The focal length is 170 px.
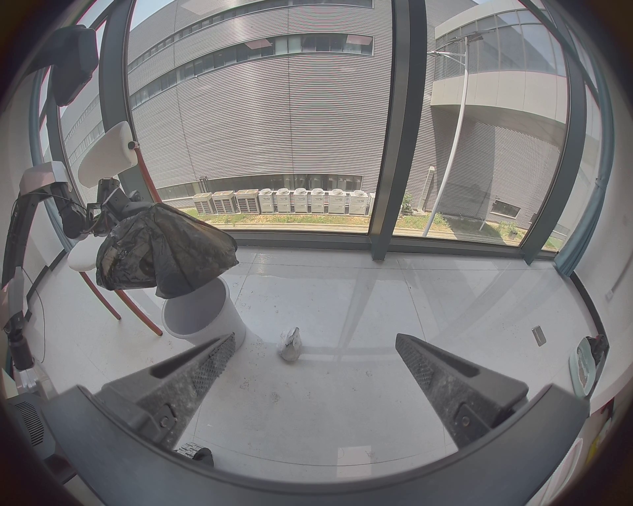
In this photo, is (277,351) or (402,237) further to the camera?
(402,237)

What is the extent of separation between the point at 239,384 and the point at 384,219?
0.862m

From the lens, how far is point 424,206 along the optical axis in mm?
816

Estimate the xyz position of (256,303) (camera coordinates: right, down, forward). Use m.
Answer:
(-0.246, 0.212, 0.696)

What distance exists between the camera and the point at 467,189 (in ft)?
2.379

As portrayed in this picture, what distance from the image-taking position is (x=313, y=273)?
82.4 cm

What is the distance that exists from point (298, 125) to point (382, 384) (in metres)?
1.042

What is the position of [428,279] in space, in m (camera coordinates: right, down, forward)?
(0.586, 0.135, 0.780)

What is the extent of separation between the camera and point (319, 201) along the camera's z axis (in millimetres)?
868

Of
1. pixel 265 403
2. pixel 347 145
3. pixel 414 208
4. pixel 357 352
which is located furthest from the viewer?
pixel 414 208

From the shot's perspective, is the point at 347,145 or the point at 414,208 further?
the point at 414,208

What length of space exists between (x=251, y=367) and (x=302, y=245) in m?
0.645

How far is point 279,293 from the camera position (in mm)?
735

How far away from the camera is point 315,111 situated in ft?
1.950

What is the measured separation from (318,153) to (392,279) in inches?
27.17

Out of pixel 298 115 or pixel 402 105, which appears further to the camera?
pixel 298 115

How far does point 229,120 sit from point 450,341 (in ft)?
4.422

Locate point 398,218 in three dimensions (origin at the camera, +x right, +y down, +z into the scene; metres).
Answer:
(0.463, -0.193, 0.883)

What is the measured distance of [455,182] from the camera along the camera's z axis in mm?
714

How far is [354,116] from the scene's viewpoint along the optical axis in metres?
0.595

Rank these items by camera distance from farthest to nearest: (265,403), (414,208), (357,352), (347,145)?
(414,208) > (347,145) > (357,352) > (265,403)

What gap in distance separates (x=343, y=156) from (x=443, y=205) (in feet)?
2.060

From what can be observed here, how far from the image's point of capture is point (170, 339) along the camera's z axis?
534 mm
